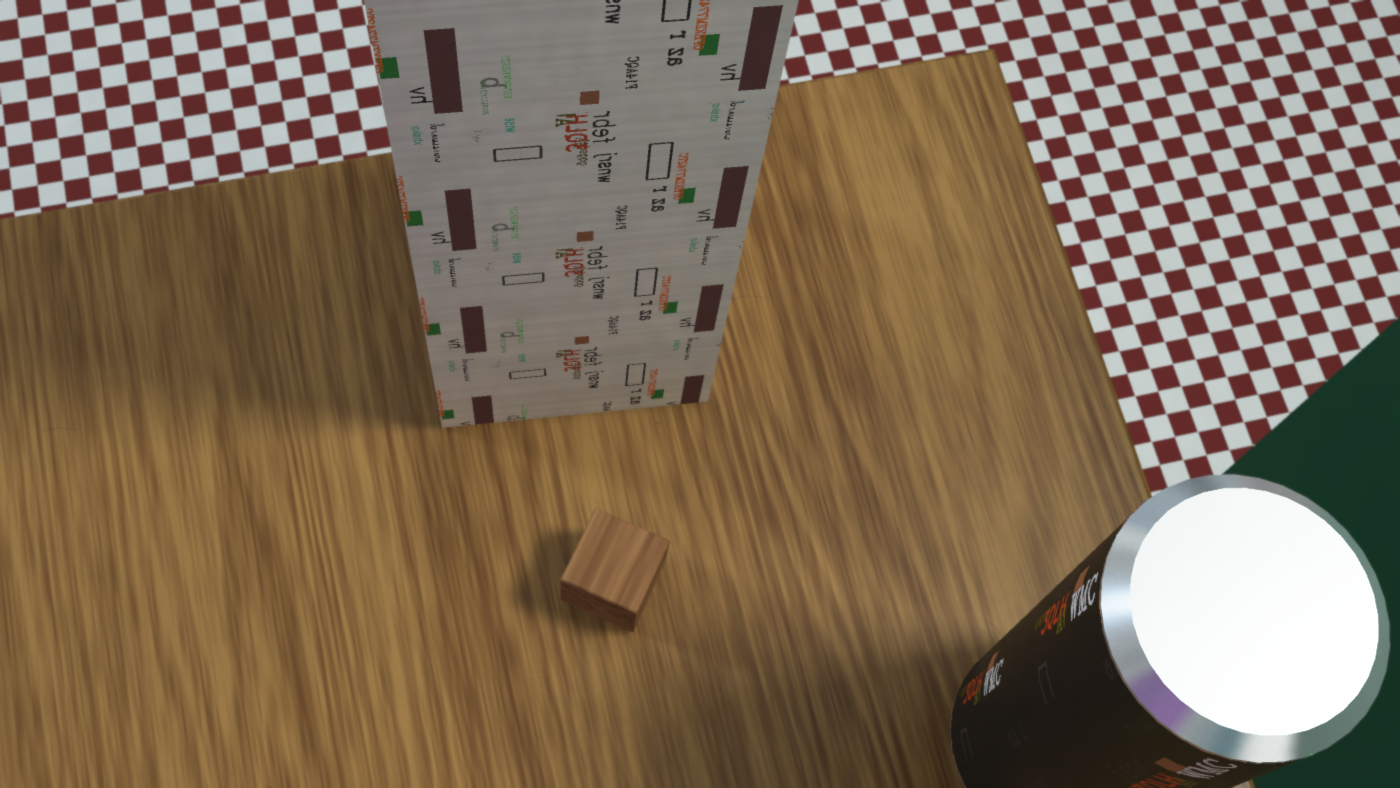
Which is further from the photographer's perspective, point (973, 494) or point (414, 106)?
point (973, 494)

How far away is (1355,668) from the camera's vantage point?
11.72 inches

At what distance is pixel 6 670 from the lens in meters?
0.41

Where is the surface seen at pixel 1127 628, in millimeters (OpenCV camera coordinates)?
(75, 41, 298)

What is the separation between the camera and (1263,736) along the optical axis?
292 millimetres

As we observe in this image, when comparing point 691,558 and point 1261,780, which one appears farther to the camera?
point 1261,780

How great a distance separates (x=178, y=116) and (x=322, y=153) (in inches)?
5.14

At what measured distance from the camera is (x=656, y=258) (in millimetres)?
364

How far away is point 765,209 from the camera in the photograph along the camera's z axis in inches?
18.65

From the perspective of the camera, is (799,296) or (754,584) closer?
(754,584)

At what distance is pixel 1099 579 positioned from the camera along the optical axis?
0.31 metres

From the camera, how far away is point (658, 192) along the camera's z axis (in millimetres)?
336

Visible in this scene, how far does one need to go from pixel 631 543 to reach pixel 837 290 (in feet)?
0.33

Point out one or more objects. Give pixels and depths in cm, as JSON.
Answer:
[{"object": "cube", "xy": [613, 569], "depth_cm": 41.1}]

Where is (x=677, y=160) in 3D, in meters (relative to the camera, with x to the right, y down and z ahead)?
(-0.004, -0.045, 0.325)

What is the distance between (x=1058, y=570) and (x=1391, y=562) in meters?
0.59

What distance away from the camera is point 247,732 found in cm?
41.0

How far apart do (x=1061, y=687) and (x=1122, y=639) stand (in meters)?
0.03
